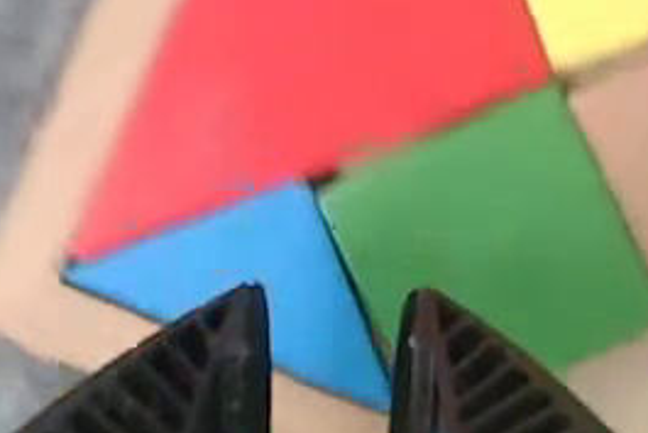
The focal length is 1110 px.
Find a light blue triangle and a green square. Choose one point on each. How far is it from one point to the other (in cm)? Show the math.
Light blue triangle: pixel (270, 238), depth ≈ 14.9 cm
Green square: pixel (497, 214), depth ≈ 14.9 cm
Gap in the image plane ≈ 3.1 cm
Depth gap = 14.9 − 14.9 = 0.0 cm
Distance = √(gap in the image plane² + depth gap²) = √(3.1² + 0.0²) = 3.1 cm
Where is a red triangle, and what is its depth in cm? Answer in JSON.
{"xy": [350, 15], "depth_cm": 14.9}
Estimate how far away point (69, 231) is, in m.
0.150
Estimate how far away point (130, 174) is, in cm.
14.9
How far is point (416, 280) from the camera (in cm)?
14.9
